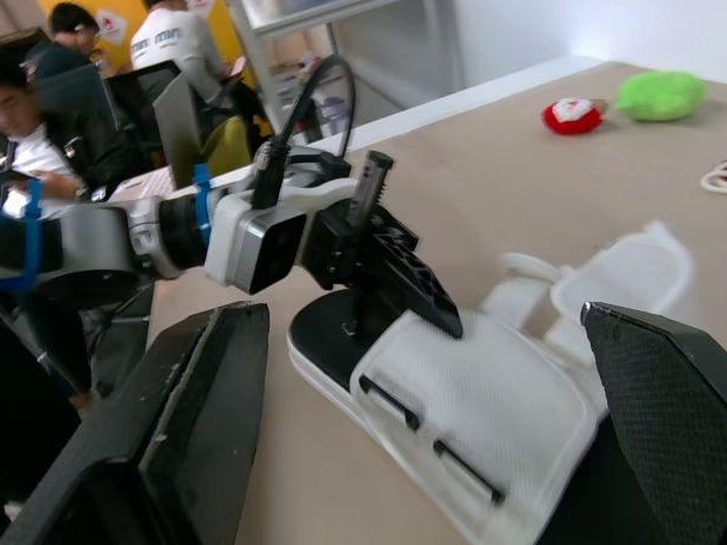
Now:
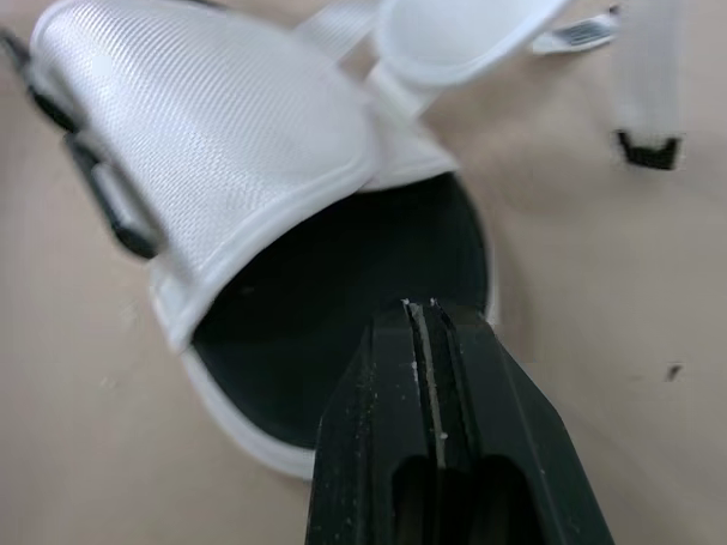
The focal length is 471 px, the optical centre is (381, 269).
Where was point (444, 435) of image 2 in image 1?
on the gripper
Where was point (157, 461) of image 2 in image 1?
out of view
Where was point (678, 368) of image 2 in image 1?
out of view
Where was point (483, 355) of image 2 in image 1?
on the gripper
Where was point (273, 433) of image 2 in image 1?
out of view
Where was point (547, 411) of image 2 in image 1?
on the gripper
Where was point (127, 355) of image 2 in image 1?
out of view
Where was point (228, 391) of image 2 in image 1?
out of view
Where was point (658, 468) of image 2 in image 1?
out of view
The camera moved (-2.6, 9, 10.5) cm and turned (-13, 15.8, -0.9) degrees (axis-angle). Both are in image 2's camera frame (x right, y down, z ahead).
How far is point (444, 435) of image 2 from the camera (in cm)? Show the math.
In image 1: it moves with the camera, so can't triangulate
Estimated depth ≈ 5.7 cm
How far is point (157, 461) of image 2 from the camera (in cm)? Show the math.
In image 1: out of view, so can't triangulate
Estimated depth ≈ 11.5 cm
